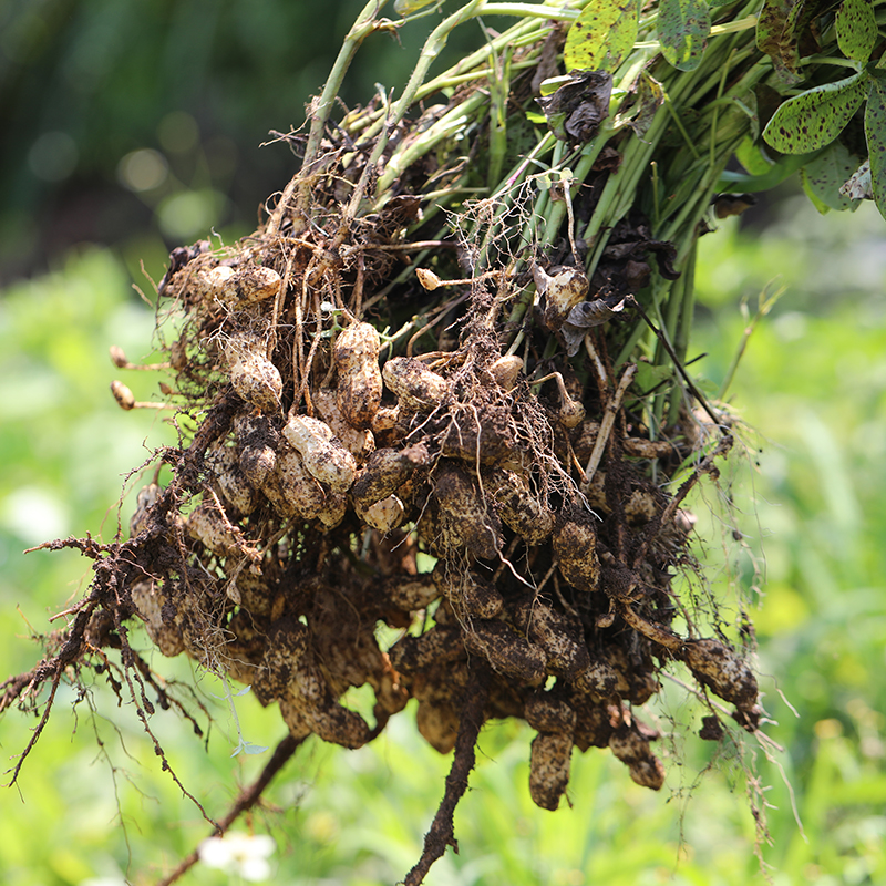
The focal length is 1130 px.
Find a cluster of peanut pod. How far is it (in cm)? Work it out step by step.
Location: (415, 521)
Endpoints: (119, 361), (756, 720)
Span in the image = √((756 - 119)² + (720 - 361)²) = 731 px
Physical span ≈ 26.4 cm
Depth = focal length · physical span / span in the image = 1130 · 26.4 / 731 = 40.8 cm
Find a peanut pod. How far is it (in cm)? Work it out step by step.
Location: (358, 374)
Endpoints: (358, 322), (361, 430)
Span in the image = √((361 - 358)² + (430 - 322)²) = 108 px
Physical span ≈ 3.7 cm
Depth = focal length · physical span / span in the image = 1130 · 3.7 / 108 = 38.7 cm
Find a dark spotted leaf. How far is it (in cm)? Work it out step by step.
Location: (815, 116)
Endpoints: (770, 144), (866, 82)
Span in the image = √((866 - 770)² + (144 - 82)²) = 114 px
Physical span ≈ 4.0 cm
Depth = focal length · physical span / span in the image = 1130 · 4.0 / 114 = 39.6 cm
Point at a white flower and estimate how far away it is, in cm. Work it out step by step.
Location: (239, 854)
Endpoints: (199, 848), (267, 858)
Span in the image = √((267 - 199)² + (858 - 848)²) = 69 px
Physical span ≈ 3.3 cm
Depth = focal length · physical span / span in the image = 1130 · 3.3 / 69 = 54.0 cm
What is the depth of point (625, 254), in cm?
40.8
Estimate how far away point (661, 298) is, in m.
0.42
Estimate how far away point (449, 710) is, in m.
0.46
